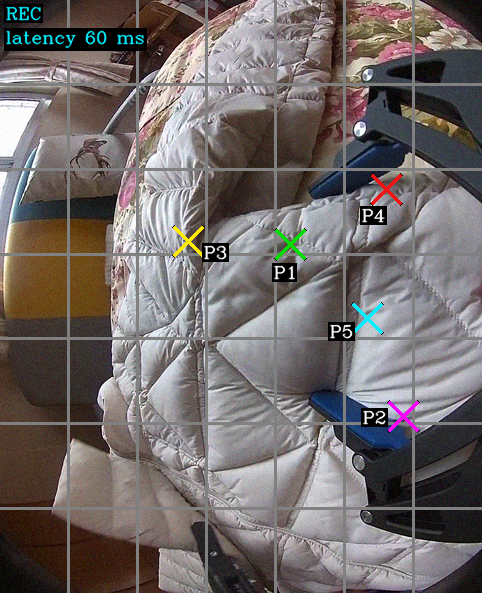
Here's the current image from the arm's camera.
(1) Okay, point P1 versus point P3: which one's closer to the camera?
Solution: It looks like point P1 is nearer.
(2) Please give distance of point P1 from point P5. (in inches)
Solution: They're about 1.7 inches apart.
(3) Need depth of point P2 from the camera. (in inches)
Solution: The camera is 2.7 inches from point P2.
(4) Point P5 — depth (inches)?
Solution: About 3.2 inches.
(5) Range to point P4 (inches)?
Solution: 2.9 inches, roughly.
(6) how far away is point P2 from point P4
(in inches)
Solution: roughly 3.7 inches
